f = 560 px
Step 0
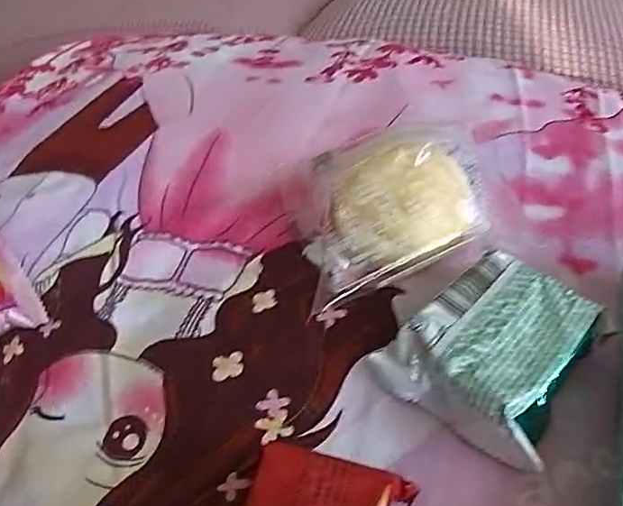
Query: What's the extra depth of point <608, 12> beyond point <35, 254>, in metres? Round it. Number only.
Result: 0.13
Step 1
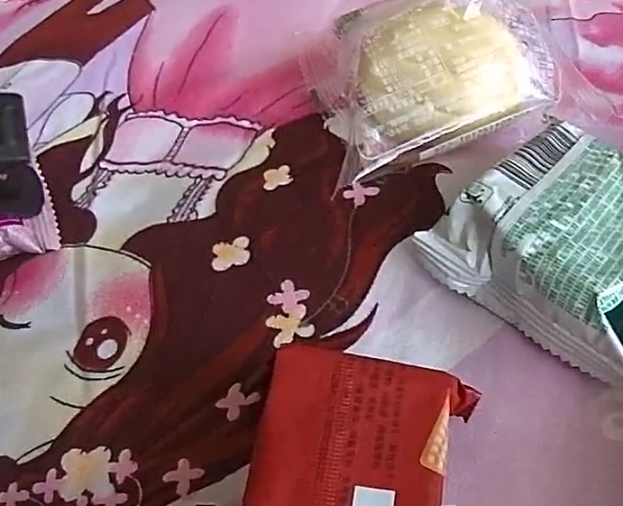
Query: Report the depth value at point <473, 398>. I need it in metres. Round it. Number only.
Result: 0.13
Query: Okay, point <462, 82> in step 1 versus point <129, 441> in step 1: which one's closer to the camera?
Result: point <129, 441> in step 1
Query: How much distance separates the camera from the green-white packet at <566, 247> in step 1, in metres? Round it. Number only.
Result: 0.13
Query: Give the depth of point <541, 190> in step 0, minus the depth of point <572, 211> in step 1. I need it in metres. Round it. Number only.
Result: 0.12
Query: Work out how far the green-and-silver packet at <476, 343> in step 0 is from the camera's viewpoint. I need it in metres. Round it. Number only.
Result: 0.17
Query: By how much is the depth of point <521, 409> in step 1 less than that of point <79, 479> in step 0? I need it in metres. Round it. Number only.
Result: 0.06
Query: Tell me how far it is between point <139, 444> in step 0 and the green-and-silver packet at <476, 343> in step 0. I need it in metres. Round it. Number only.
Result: 0.13
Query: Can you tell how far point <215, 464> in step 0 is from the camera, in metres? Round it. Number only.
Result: 0.18
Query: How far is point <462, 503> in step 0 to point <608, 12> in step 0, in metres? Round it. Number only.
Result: 0.42
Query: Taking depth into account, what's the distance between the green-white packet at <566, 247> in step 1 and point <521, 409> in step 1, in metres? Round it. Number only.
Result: 0.04
